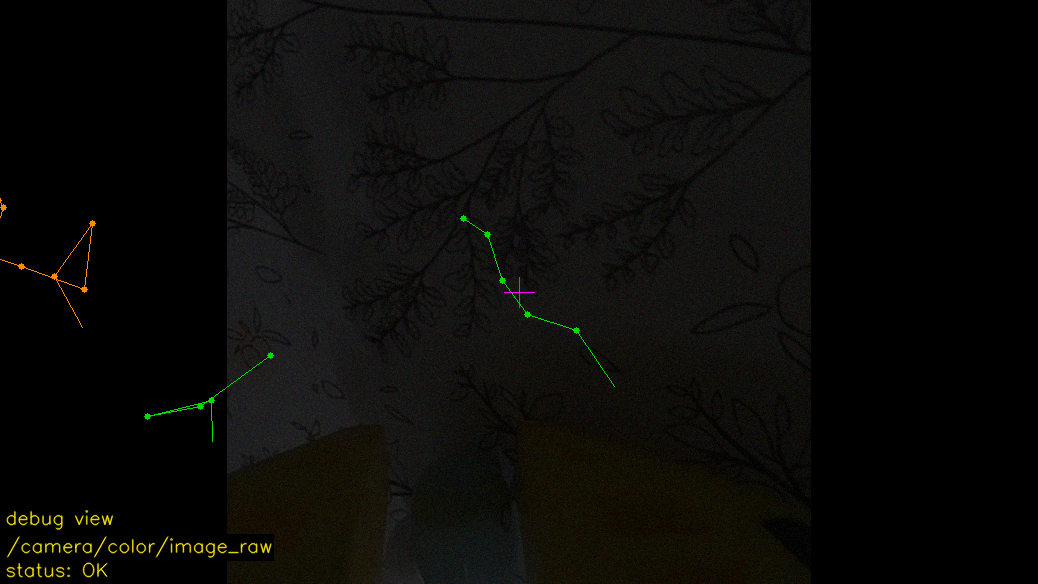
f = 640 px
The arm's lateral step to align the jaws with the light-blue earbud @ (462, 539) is 0.1 centimetres to the right.
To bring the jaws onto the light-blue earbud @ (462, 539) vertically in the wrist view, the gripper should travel 1.0 centimetres down.
